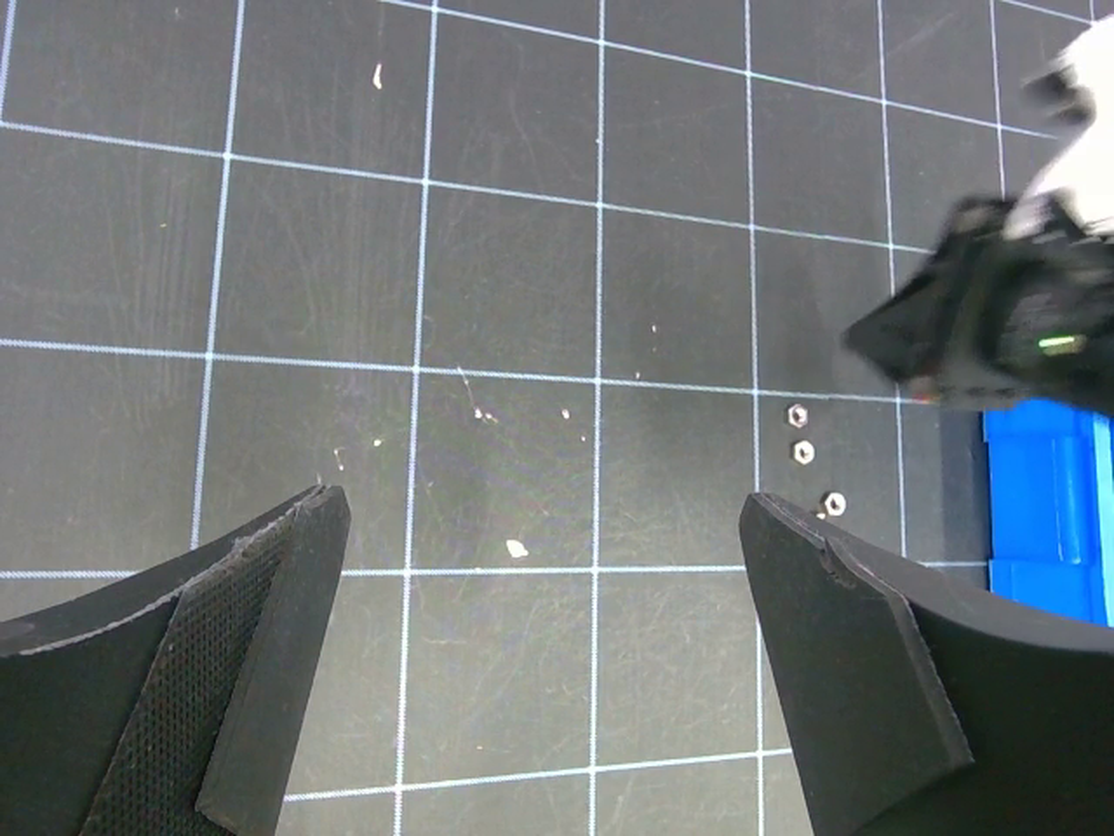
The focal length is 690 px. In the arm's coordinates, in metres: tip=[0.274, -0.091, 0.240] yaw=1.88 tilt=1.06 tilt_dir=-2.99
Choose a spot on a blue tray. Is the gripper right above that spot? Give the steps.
Blue tray: at (1050, 448)
Spot straight below the gripper: (435, 521)
Error right in the image ≈ 0.372 m
Error up in the image ≈ 0.043 m
Image right, in the arm's axes = (cos(yaw), sin(yaw)) = (cos(1.88), sin(1.88)) = (-0.304, 0.953)
Image up, in the arm's axes = (-sin(yaw), cos(yaw)) = (-0.953, -0.304)
Move = error right × image right + error up × image up = 0.372 × (-0.304, 0.953) + 0.043 × (-0.953, -0.304) = (-0.154, 0.341) m
New position = tip + move = (0.274, -0.091) + (-0.154, 0.341) = (0.120, 0.250) m
Length of the move = √((-0.154)² + 0.341²) = 0.374 m
Lined up (within 0.02 m)? 0.374 ≥ 0.02, so no
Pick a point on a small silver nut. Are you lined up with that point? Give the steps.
Small silver nut: at (832, 504)
Spot straight below the gripper: (435, 521)
Error right in the image ≈ 0.248 m
Error up in the image ≈ 0.010 m
Image right, in the arm's axes = (cos(yaw), sin(yaw)) = (cos(1.88), sin(1.88)) = (-0.304, 0.953)
Image up, in the arm's axes = (-sin(yaw), cos(yaw)) = (-0.953, -0.304)
Move = error right × image right + error up × image up = 0.248 × (-0.304, 0.953) + 0.010 × (-0.953, -0.304) = (-0.085, 0.233) m
New position = tip + move = (0.274, -0.091) + (-0.085, 0.233) = (0.189, 0.142) m
Length of the move = √((-0.085)² + 0.233²) = 0.248 m
Lined up (within 0.02 m)? 0.248 ≥ 0.02, so no
